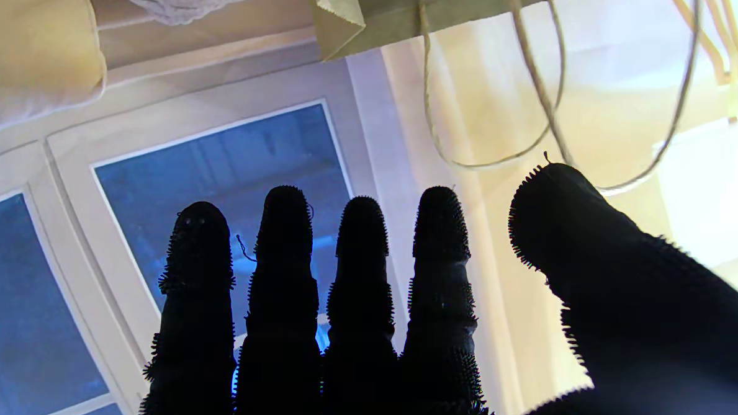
Depth to the point at (105, 10), please.
The point at (105, 10) sits about 306 mm away.
How far off is the point at (13, 405) from whoever took this picture?
Close to 306 mm.
Does the point at (493, 130) fall at a range of less than 300 mm from the camera? Yes or no?
No.
Does the point at (105, 229) fall at a range of less than 180 mm from the camera? Yes or no?
No.
Tell me how far into the scene the point at (265, 190) sits, measured from the camera.
Approximately 323 mm.
From the camera, how far is the point at (105, 175)?
Somewhere near 301 mm.
Guess how far the point at (393, 162) is from the lens.
It's about 335 mm away.
